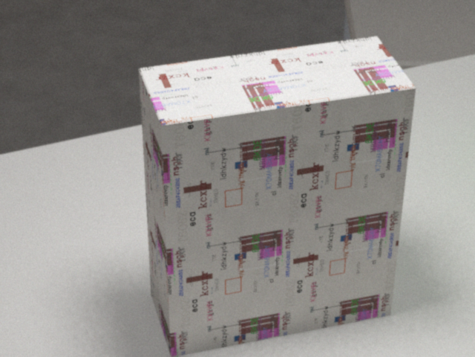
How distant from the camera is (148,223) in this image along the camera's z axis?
0.773 m

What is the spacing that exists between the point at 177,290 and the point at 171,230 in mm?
49

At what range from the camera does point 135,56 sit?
296.0 centimetres

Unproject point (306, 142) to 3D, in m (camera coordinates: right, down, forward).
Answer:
(0.041, -0.022, 0.691)

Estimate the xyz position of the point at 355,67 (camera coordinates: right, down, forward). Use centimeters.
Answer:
(7.2, -6.8, 70.8)

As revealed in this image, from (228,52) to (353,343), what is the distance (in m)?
2.246

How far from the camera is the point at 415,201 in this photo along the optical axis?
2.971 feet

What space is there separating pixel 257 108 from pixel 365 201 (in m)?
0.108

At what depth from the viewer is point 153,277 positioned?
0.790 m

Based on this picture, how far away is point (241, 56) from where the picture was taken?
71.7 cm

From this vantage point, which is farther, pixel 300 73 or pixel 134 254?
pixel 134 254

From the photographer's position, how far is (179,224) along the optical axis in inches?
27.63

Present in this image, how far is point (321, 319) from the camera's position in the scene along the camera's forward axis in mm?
783

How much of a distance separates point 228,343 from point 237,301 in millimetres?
36

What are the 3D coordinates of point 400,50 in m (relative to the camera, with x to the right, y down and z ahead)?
(0.292, -0.228, 2.067)

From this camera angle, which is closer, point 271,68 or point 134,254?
point 271,68

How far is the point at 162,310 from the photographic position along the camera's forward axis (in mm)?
771

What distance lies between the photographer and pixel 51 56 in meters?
2.959

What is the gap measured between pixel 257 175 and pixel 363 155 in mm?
68

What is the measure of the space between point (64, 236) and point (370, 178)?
0.263 m
